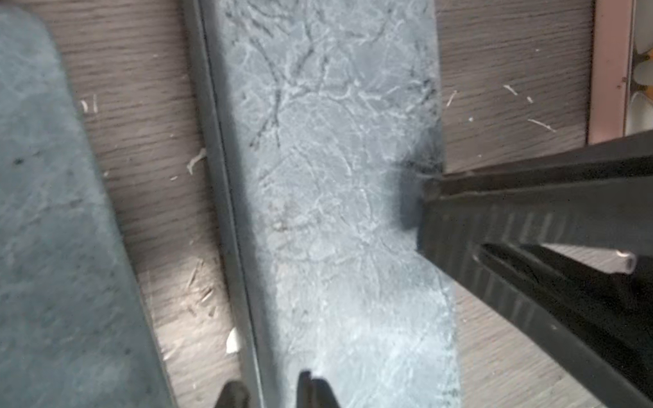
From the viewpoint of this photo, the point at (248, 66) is 94 mm away.
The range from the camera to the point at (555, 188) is 104 mm.
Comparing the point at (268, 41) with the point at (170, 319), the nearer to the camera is the point at (268, 41).
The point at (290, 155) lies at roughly 103 mm from the camera.
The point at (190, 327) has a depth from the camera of 136 mm.
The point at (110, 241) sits 87 mm from the camera.
